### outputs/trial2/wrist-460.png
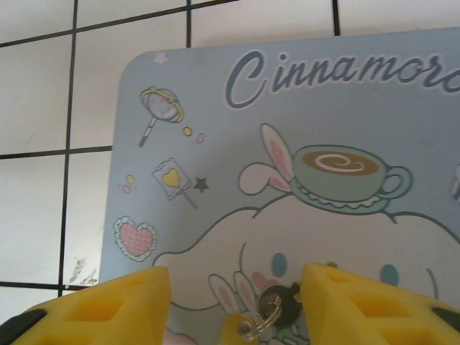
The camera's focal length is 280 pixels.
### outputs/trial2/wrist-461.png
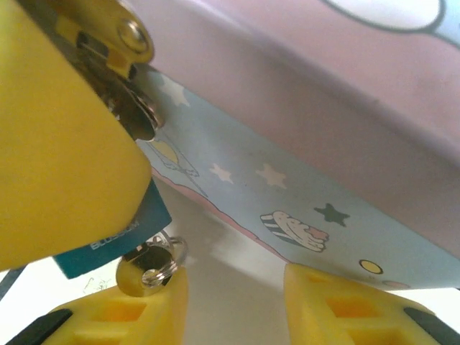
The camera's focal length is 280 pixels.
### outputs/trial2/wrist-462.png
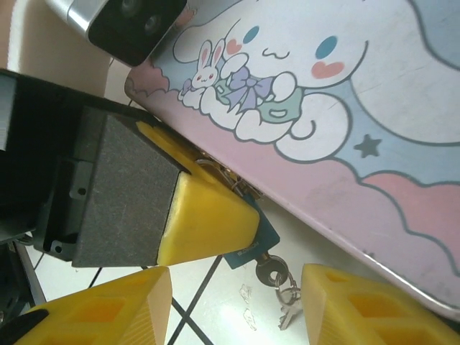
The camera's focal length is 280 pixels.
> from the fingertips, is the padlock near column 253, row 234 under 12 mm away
No
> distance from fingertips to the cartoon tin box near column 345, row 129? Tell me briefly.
58 mm.
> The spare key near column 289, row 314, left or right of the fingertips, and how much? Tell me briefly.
28 mm right or so.
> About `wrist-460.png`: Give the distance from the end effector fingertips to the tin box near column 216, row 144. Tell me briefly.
About 49 mm straight-line.
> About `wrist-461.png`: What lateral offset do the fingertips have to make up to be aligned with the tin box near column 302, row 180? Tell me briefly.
Maybe 11 mm right.
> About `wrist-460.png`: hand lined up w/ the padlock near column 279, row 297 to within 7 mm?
No
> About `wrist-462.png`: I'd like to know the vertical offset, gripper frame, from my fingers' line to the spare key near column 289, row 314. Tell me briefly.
Estimate: 54 mm down.
